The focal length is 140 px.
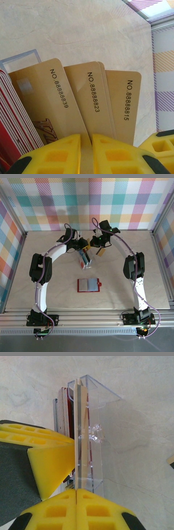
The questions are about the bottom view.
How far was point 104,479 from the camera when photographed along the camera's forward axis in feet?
0.742

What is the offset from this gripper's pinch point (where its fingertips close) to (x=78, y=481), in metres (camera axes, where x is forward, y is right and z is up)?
(0.005, 0.002, 0.009)

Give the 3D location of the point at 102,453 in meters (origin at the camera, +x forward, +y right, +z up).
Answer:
(0.226, 0.024, -0.016)

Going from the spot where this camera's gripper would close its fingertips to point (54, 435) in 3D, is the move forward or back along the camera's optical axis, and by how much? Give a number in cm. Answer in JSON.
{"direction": "forward", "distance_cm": 2.1}

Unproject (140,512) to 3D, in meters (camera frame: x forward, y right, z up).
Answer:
(0.201, 0.073, -0.096)

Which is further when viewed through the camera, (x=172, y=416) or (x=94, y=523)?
(x=172, y=416)

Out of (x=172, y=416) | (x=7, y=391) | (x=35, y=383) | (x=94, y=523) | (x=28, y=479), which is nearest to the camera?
(x=94, y=523)

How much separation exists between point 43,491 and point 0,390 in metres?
0.399

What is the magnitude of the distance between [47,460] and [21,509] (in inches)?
1.39

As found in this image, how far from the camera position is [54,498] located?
0.075 m

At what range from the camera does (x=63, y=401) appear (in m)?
0.137

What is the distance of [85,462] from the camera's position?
105 mm

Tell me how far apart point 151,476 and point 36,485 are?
15.9 centimetres

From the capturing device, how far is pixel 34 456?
77 mm

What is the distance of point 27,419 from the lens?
31.8cm

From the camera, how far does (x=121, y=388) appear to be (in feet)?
0.681

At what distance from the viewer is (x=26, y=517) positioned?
0.058m

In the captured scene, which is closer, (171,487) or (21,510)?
(21,510)

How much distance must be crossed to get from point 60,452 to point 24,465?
0.083ft

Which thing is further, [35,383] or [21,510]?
[35,383]

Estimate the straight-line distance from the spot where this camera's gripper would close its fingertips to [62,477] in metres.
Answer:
0.016

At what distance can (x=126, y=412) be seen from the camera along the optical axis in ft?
0.674

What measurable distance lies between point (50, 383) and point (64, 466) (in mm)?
231

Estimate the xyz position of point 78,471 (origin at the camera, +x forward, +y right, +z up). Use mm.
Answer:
(100, -6, -20)

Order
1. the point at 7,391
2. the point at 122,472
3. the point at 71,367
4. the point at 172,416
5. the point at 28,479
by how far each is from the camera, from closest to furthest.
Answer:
the point at 28,479, the point at 172,416, the point at 122,472, the point at 71,367, the point at 7,391

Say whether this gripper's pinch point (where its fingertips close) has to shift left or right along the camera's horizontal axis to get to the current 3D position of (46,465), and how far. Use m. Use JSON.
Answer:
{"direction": "left", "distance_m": 0.017}

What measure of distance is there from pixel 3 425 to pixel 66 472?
0.202 ft
